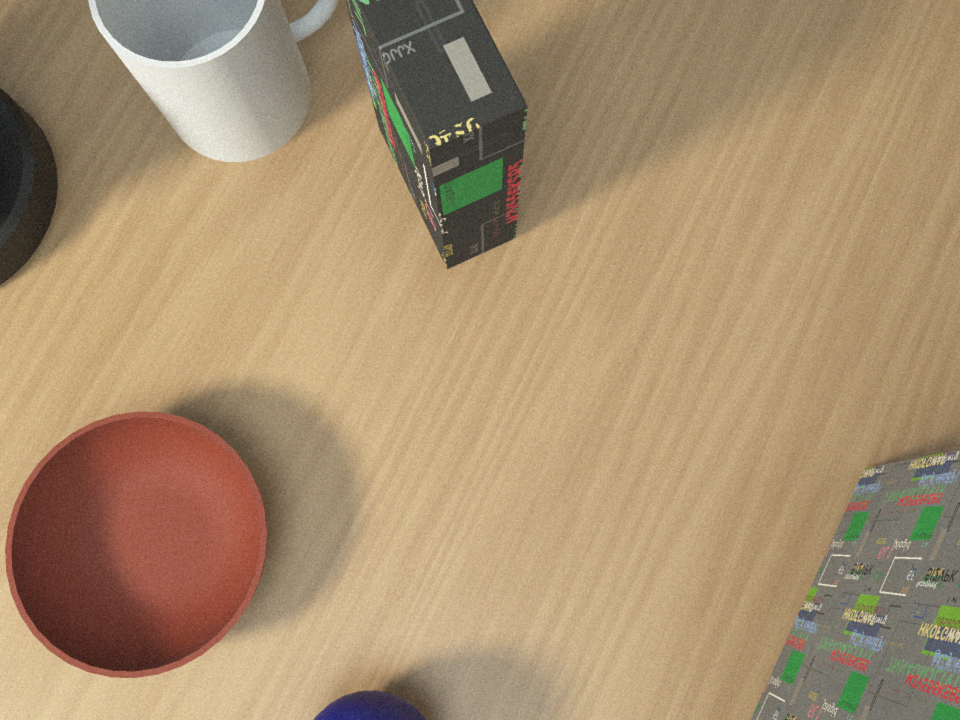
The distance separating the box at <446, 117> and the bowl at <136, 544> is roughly 11.0 inches.
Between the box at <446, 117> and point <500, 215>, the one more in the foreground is the box at <446, 117>.
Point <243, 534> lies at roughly 18.7 inches from the camera.
